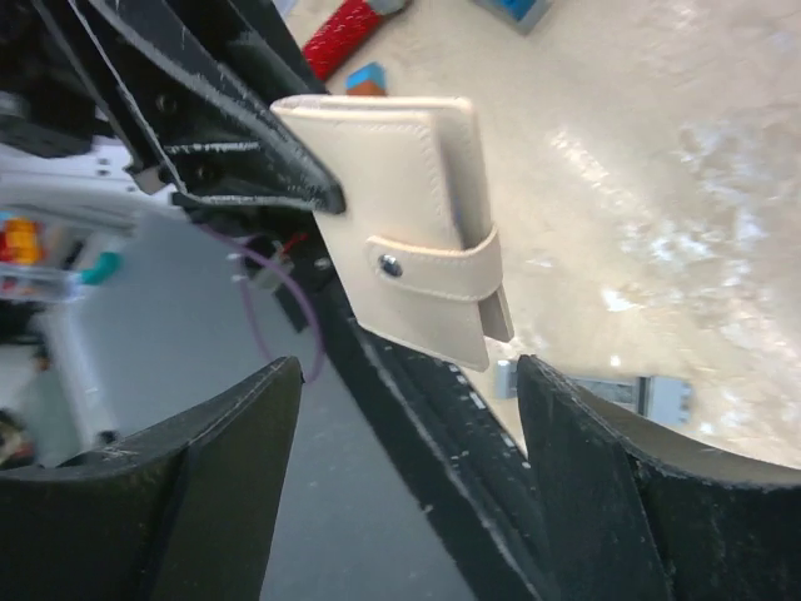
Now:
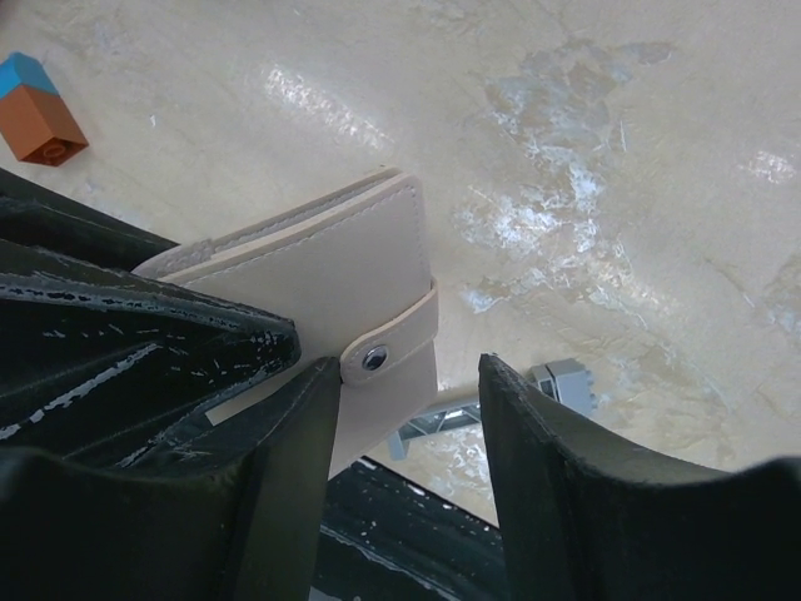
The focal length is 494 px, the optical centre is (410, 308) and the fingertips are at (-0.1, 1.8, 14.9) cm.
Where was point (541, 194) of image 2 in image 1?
[703, 226]
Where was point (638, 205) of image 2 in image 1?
[798, 260]
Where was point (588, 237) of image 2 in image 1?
[738, 274]
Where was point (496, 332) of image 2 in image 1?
[620, 333]
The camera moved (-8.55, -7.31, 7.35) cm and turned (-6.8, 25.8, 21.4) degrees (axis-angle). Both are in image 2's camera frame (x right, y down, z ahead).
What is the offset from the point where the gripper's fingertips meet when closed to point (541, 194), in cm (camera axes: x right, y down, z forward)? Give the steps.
Same point in image 1: (703, 226)
Lens distortion: small
Corrected for the turn = (703, 226) rotated by (6.8, -25.8, -21.4) degrees = (408, 125)
Shift in x = 408 − 541 = -133 px
Pixels from centre = 408 − 410 = -2 px
Depth = (focal length × move right − pixels from centre × move ahead) / shift = (494 × (-8.55) − (-2) × 7.35) / (-133) = (-4223.7 − (-14.7)) / (-133) = -4209 / (-133) = 31.6 cm
Right of the camera = (x − centre x) × depth / focal length = (541 − 410) × 31.6 / 494 = 8.4 cm
Down from the camera = (y − centre y) × depth / focal length = (194 − 308) × 31.6 / 494 = -7.3 cm
Offset = (right, down, depth) − fingertips = (8.4, -7.3, 31.6) − (-0.1, 1.8, 14.9) = (8.5, -9.1, 16.7) cm
Is that point where the fingertips would close? no
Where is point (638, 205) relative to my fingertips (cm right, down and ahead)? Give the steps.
Same point in image 1: (798, 260)
Lens distortion: small
Corrected for the turn = (798, 260) rotated by (6.8, -25.8, -21.4) degrees = (484, 135)
Shift in x = 484 − 638 = -154 px
Pixels from centre = 484 − 410 = 74 px
Depth = (focal length × move right − pixels from centre × move ahead) / shift = (494 × (-8.55) − 74 × 7.35) / (-154) = (-4223.7 − 543.9) / (-154) = -4767.6 / (-154) = 31.0 cm
Right of the camera = (x − centre x) × depth / focal length = (638 − 410) × 31.0 / 494 = 14.3 cm
Down from the camera = (y − centre y) × depth / focal length = (205 − 308) × 31.0 / 494 = -6.5 cm
Offset = (right, down, depth) − fingertips = (14.3, -6.5, 31.0) − (-0.1, 1.8, 14.9) = (14.4, -8.3, 16.1) cm
Is that point where the fingertips would close? no
